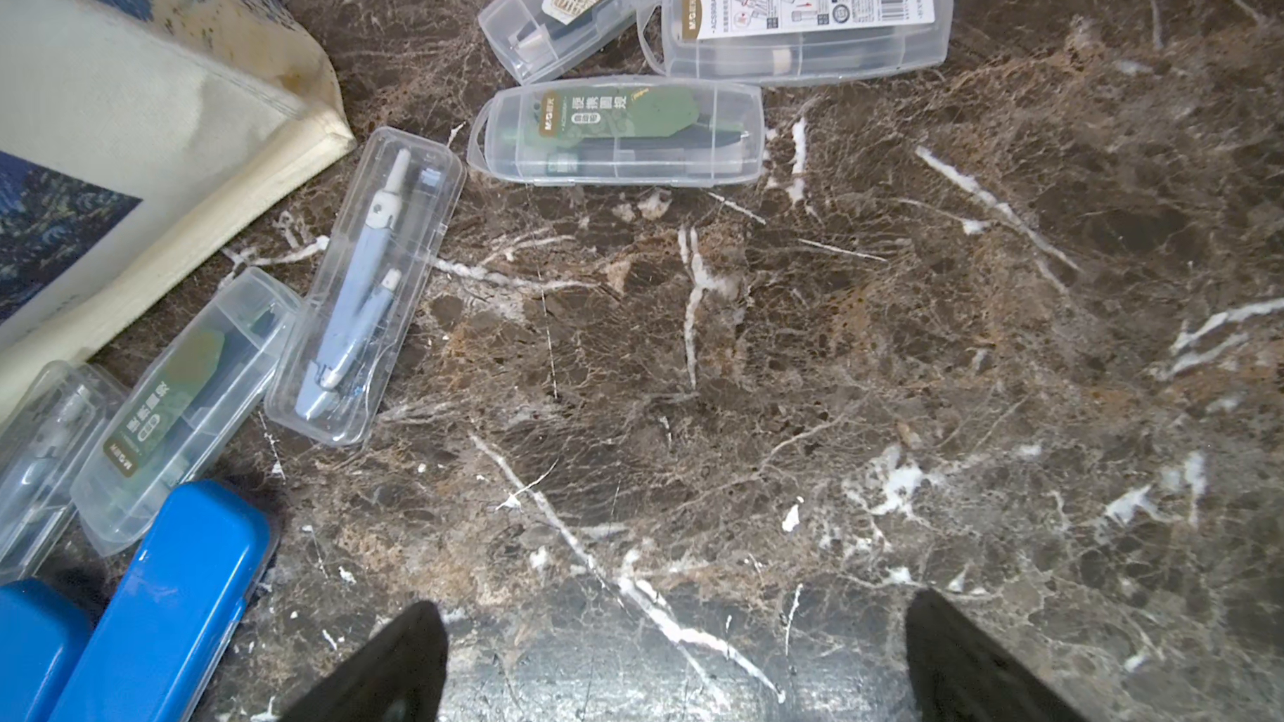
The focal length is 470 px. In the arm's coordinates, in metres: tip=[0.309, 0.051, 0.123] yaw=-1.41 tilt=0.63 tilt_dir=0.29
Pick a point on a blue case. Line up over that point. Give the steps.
Blue case: pixel (180, 600)
Going straight down, the gripper lands at: (698, 520)
Gap right in the image ≈ -0.223 m
Gap up in the image ≈ -0.034 m
Image right, in the arm's axes = (cos(yaw), sin(yaw)) = (cos(-1.41), sin(-1.41)) = (0.160, -0.987)
Image up, in the arm's axes = (-sin(yaw), cos(yaw)) = (0.987, 0.160)
Move = gap right · image right + gap up · image up = -0.223 · (0.160, -0.987) + (-0.034) · (0.987, 0.160) = (-0.069, 0.215) m
Goal = tip + move = (0.309, 0.051) + (-0.069, 0.215) = (0.240, 0.266) m
Distance to move = √((-0.069)² + 0.215²) = 0.226 m
Lined up to begin with (within 0.02 m)? 0.226 ≥ 0.02, so no
